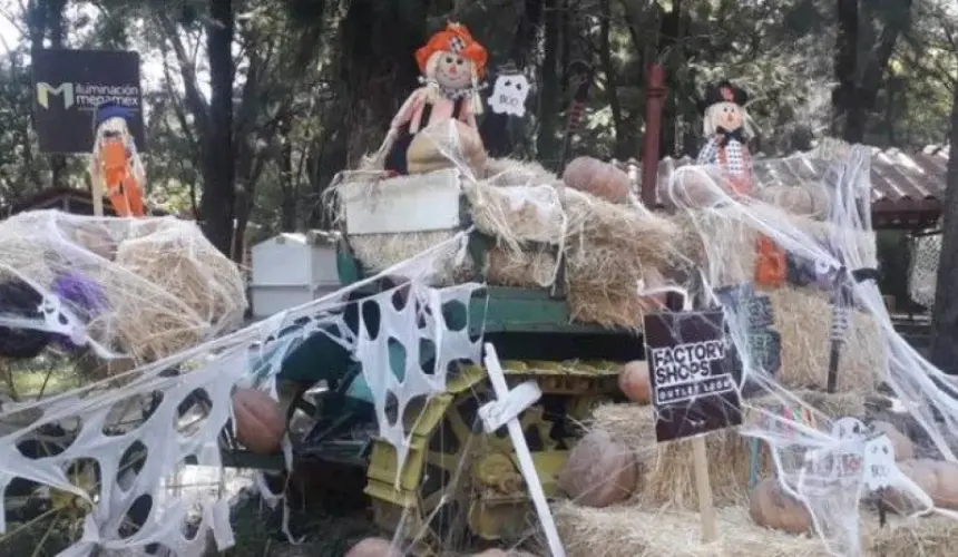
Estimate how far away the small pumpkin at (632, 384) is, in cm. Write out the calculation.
Edges: (637, 360), (637, 403)
Actual size ~ 24.0 cm
Size in pixels = 403 - 360 = 43 px
Focal length ~ 1110 px
Depth = focal length * actual size / size in pixels = 1110 * 24.0 / 43 = 619.5 cm
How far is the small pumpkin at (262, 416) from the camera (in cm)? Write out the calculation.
Edges: (258, 389), (259, 453)
Actual size ~ 34.5 cm
Size in pixels = sqrt((259 - 258)**2 + (453 - 389)**2) = 64 px
Depth = focal length * actual size / size in pixels = 1110 * 34.5 / 64 = 598.4 cm
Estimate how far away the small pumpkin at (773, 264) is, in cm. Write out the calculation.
Edges: (768, 237), (766, 287)
Actual size ~ 28.6 cm
Size in pixels = sqrt((768 - 766)**2 + (287 - 237)**2) = 50 px
Depth = focal length * actual size / size in pixels = 1110 * 28.6 / 50 = 634.9 cm
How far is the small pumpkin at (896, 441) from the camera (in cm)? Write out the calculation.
Edges: (881, 420), (907, 459)
Actual size ~ 25.0 cm
Size in pixels = sqrt((907 - 881)**2 + (459 - 420)**2) = 47 px
Depth = focal length * actual size / size in pixels = 1110 * 25.0 / 47 = 590.4 cm
